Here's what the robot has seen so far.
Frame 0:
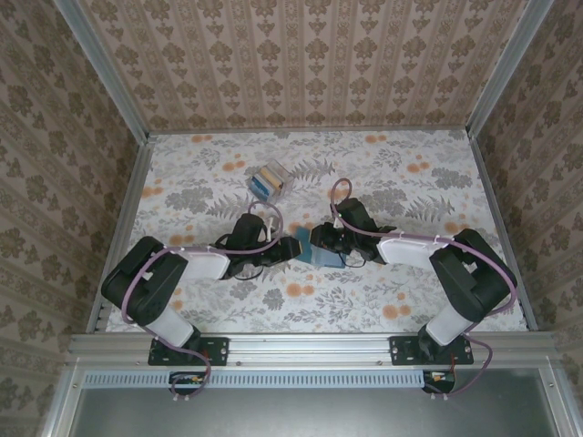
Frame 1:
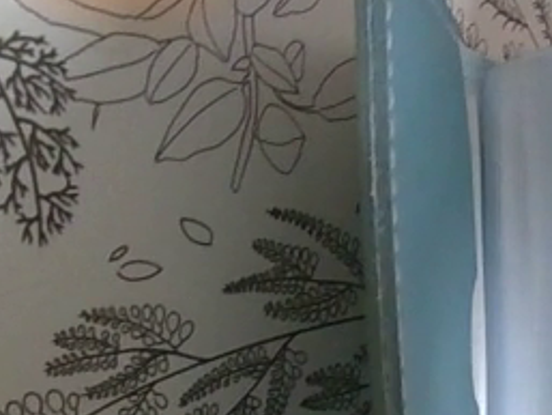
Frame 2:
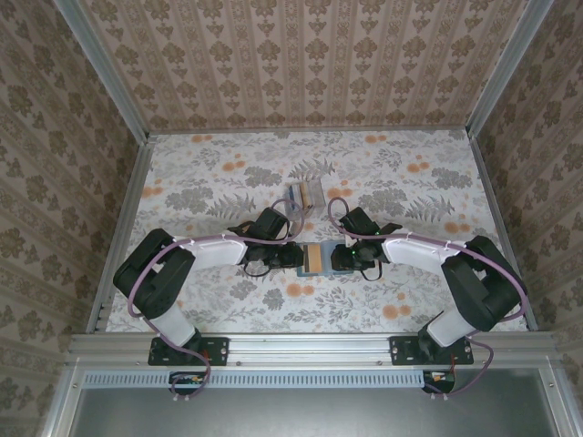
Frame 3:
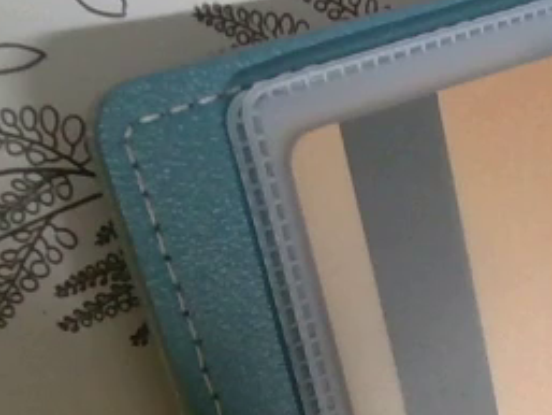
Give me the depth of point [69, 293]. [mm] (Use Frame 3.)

84 mm.

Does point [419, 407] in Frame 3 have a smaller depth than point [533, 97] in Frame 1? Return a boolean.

True

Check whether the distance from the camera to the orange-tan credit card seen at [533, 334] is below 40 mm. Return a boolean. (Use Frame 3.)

False

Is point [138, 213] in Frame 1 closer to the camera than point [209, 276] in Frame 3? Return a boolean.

False

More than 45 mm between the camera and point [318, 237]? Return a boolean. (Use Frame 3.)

True

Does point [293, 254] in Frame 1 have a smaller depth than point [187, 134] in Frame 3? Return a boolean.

False

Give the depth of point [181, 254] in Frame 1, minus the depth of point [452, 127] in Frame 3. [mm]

21 mm.

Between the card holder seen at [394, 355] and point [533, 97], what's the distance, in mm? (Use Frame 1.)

73 mm.

